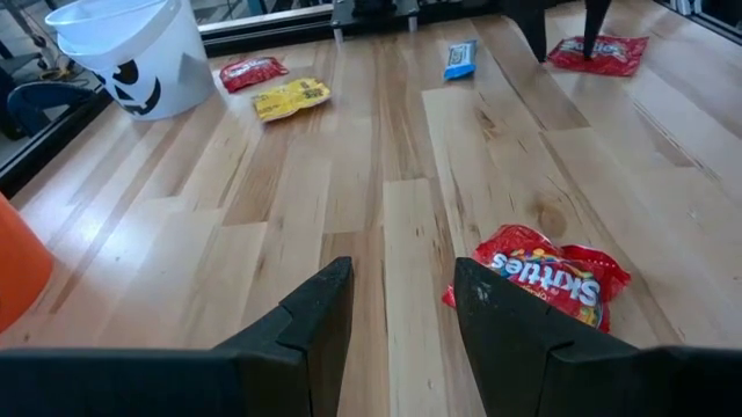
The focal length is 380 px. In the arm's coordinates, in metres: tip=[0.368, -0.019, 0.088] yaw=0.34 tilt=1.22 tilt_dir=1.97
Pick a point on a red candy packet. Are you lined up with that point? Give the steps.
Red candy packet: pixel (570, 273)
Spot straight below the gripper: (429, 413)
Gap right in the image ≈ 0.082 m
Gap up in the image ≈ 0.058 m
Image right, in the arm's axes = (cos(yaw), sin(yaw)) = (cos(0.34), sin(0.34)) = (0.943, 0.333)
Image up, in the arm's axes = (-sin(yaw), cos(yaw)) = (-0.333, 0.943)
Move = gap right × image right + gap up × image up = 0.082 × (0.943, 0.333) + 0.058 × (-0.333, 0.943) = (0.058, 0.082) m
Target = tip + move = (0.368, -0.019) + (0.058, 0.082) = (0.426, 0.063) m
Distance to move = √(0.058² + 0.082²) = 0.100 m
Lined up (within 0.02 m)? 0.100 ≥ 0.02, so no
